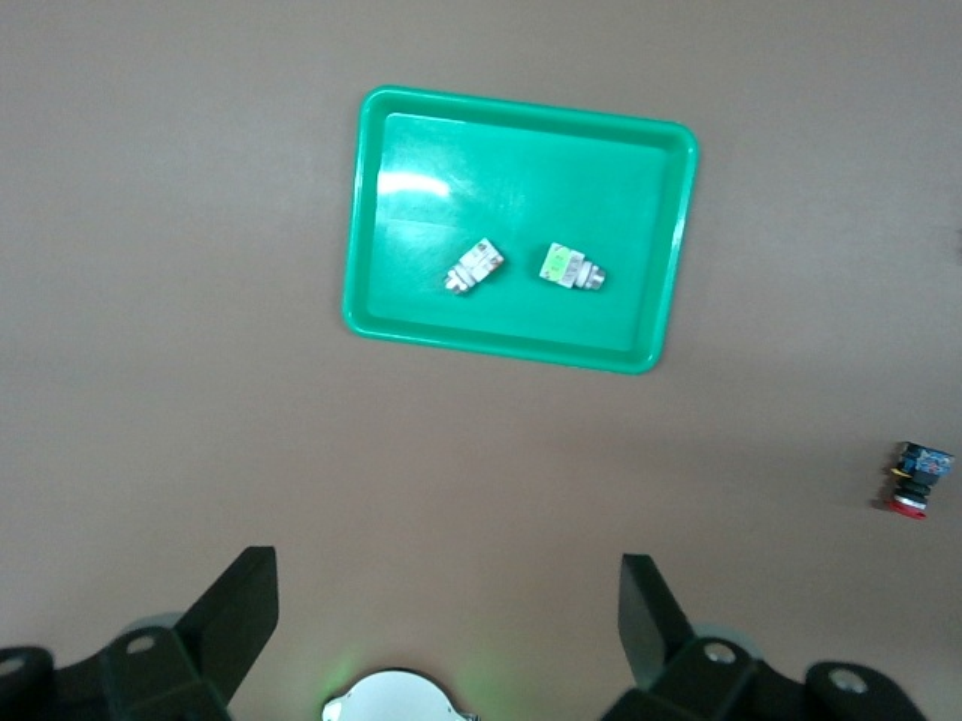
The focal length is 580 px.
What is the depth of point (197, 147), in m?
0.608
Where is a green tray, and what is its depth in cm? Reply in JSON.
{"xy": [456, 171], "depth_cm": 60.4}
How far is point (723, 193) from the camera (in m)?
0.599
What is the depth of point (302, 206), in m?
0.616
